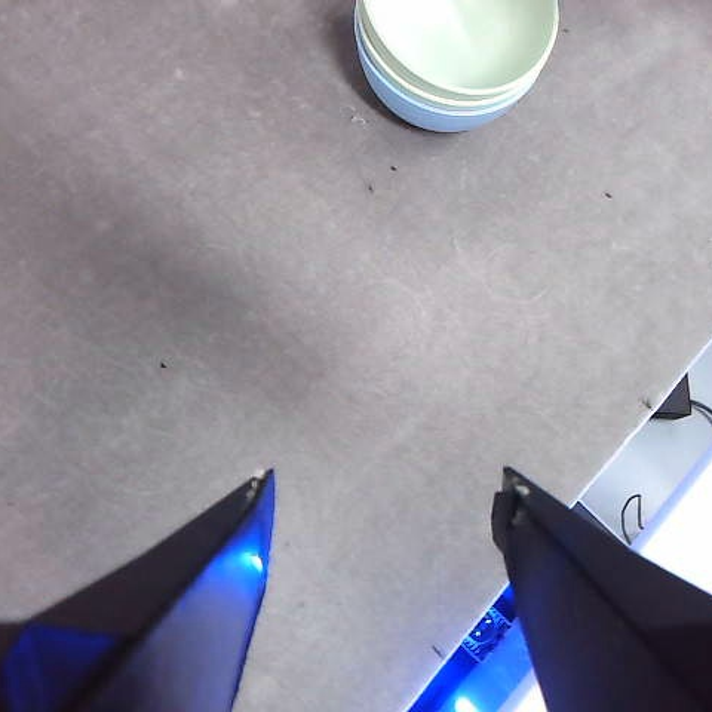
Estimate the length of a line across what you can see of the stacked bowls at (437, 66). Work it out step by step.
Actual span ≈ 12.7 cm
Opposite edges: (361, 66), (543, 66)
Span in pixels = 543 - 361 = 182 px
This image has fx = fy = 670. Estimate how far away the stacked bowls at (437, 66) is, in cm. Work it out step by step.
Depth = focal length · actual span / span in pixels = 670 · 12.7 / 182 = 46.8 cm
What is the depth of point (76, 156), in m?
0.47
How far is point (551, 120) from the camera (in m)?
0.53
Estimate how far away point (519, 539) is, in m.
0.11
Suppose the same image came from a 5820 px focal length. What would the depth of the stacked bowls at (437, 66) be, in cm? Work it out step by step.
Depth = focal length · actual span / span in pixels = 5820 · 12.7 / 182 = 406.1 cm
